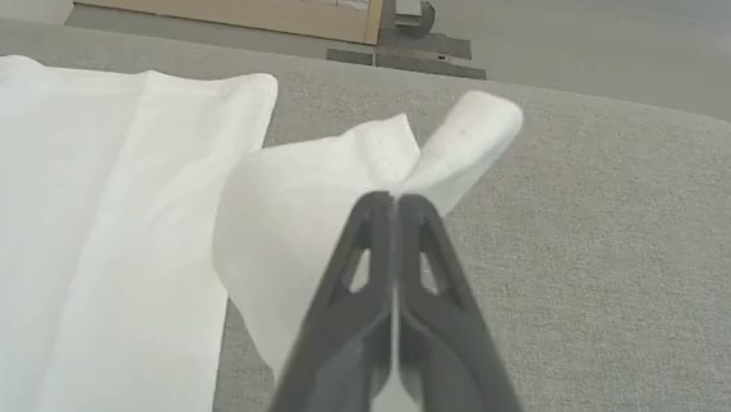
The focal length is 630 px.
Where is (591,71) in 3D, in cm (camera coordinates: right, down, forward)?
(37.4, -22.2, 102.3)

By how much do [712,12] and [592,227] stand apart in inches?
40.61

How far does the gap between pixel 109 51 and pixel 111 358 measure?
227mm

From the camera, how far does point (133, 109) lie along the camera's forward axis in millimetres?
367

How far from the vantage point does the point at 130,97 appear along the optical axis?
37.4 cm

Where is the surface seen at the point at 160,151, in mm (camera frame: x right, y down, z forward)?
(-113, -30, 349)

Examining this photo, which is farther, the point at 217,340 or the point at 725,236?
the point at 725,236

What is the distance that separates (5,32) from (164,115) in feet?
0.490

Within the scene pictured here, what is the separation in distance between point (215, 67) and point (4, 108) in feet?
0.421

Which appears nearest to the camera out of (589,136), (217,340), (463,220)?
(217,340)

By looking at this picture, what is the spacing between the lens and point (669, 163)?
40.5cm

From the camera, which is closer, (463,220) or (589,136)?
(463,220)

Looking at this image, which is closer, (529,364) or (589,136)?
(529,364)

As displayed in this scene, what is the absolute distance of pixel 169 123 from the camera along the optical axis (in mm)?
363

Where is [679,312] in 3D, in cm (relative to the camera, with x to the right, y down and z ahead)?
(16.4, 5.6, 33.2)

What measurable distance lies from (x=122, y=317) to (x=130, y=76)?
166 mm

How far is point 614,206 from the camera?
372 mm

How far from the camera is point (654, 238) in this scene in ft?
1.183

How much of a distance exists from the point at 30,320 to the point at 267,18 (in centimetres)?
75.8

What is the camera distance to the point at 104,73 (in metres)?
0.386

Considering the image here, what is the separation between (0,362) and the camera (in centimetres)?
27.1

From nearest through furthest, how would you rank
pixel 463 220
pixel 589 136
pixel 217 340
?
pixel 217 340 < pixel 463 220 < pixel 589 136

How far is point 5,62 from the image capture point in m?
0.366
